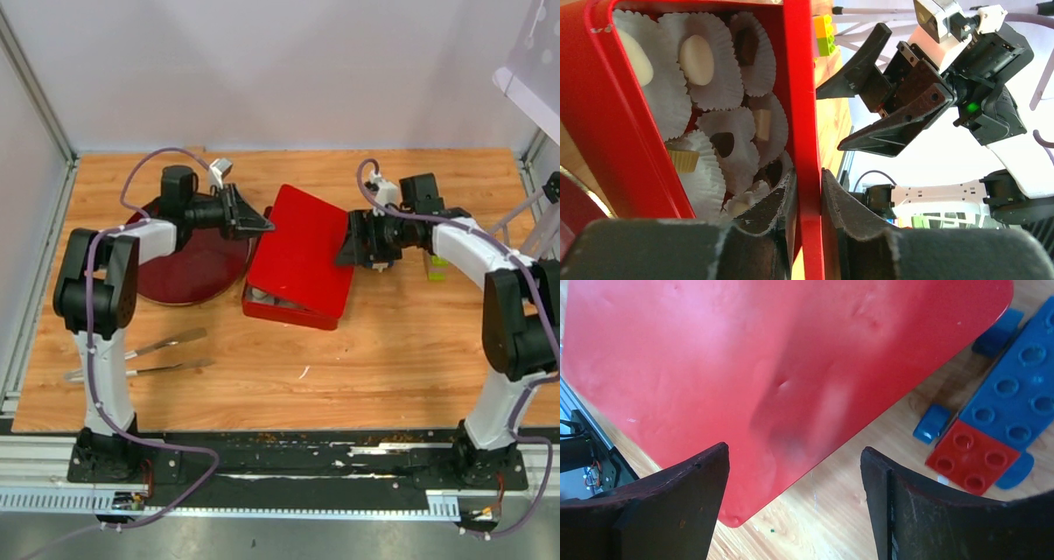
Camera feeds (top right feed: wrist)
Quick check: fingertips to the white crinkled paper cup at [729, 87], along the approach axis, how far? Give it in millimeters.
Around 110 millimeters to go.
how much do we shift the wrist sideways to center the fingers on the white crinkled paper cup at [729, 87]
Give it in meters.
0.077 meters to the left, roughly.
